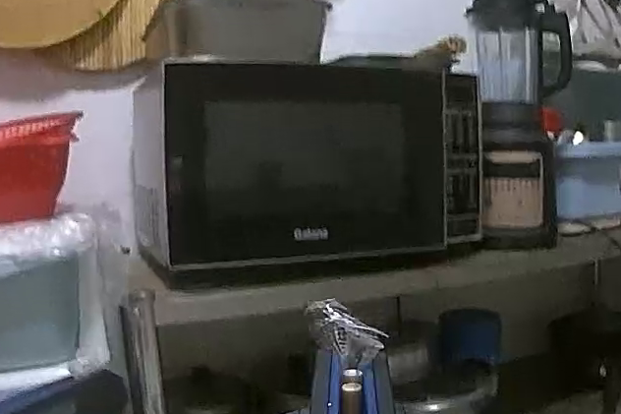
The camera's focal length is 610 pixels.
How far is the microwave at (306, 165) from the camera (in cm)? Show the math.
Real span ≈ 26.0 cm
Edges: (306, 64), (306, 268)
Span in pixels = 268 − 64 = 204 px
Depth = focal length × real span ÷ span in pixels = 610 × 26.0 ÷ 204 = 77.7 cm
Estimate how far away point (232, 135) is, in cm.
72.0
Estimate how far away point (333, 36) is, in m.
1.156
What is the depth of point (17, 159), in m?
0.655
